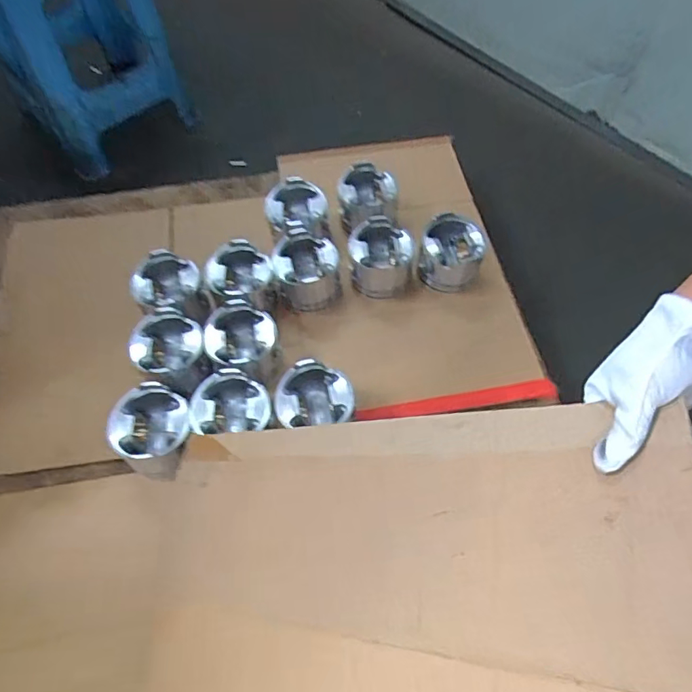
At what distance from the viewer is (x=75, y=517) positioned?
74.2cm

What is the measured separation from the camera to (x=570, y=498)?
39.0cm

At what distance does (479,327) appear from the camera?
91.6 centimetres

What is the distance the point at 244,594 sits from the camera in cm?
52.8

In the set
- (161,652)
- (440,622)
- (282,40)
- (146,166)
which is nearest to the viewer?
(440,622)

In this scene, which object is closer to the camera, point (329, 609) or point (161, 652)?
point (329, 609)

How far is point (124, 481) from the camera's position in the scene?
2.493ft

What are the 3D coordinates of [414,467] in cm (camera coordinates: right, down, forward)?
(6.5, 11.5, 48.0)

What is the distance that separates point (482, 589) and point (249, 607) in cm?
24.9

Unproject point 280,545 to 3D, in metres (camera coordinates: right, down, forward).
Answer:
(-0.068, 0.208, 0.526)

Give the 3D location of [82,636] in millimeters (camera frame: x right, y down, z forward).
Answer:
(-340, 376, 653)

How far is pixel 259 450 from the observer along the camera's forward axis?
0.610m

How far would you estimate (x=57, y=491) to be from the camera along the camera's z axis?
761 mm

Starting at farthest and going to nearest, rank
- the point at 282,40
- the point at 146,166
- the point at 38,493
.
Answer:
the point at 146,166 > the point at 282,40 > the point at 38,493

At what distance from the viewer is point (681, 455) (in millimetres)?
359

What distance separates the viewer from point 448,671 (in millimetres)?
393

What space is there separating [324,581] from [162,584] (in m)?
0.293

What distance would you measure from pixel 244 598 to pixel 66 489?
1.294ft

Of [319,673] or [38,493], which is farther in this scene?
[38,493]

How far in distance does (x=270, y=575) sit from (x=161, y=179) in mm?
1321

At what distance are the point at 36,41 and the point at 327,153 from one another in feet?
2.099

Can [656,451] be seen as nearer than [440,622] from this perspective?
Yes

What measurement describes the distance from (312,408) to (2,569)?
1.591ft
